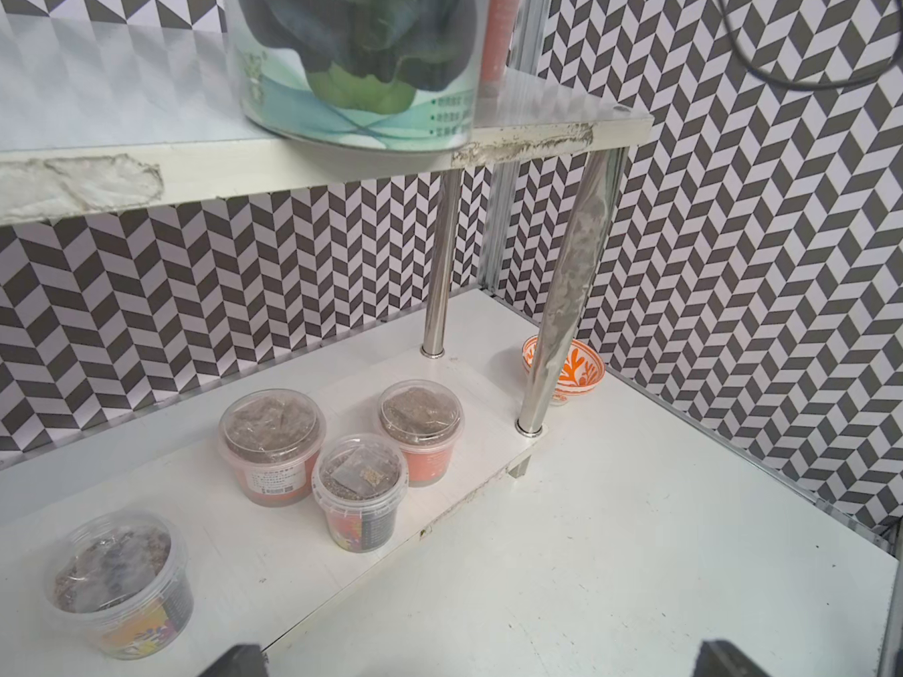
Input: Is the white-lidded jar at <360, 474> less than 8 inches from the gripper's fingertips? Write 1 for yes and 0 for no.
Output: 0
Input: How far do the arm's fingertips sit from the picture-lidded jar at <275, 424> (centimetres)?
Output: 29.3 centimetres.
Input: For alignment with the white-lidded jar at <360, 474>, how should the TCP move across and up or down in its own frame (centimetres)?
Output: 7.0 centimetres to the left, 11.2 centimetres down.
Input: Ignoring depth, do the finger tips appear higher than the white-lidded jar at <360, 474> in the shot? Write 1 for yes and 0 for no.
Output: 0.
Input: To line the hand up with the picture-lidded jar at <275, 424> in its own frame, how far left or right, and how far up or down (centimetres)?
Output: 14.0 centimetres to the left, 9.0 centimetres down.
